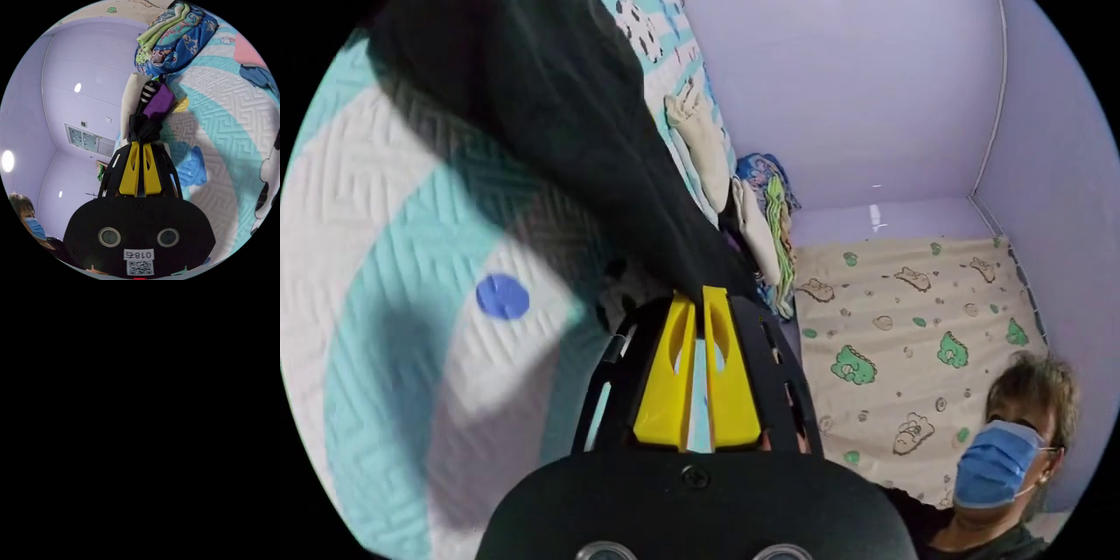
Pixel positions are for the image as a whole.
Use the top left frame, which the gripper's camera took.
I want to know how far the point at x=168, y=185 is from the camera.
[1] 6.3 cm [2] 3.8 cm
[1]
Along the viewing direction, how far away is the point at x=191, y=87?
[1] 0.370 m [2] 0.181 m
[2]
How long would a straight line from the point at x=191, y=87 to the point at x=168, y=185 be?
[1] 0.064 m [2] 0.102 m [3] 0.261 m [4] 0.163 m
[3]
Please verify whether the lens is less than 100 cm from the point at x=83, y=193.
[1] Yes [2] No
[2]
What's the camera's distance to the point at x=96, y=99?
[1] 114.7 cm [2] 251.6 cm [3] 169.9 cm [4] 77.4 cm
[1]
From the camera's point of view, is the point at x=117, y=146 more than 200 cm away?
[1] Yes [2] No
[2]
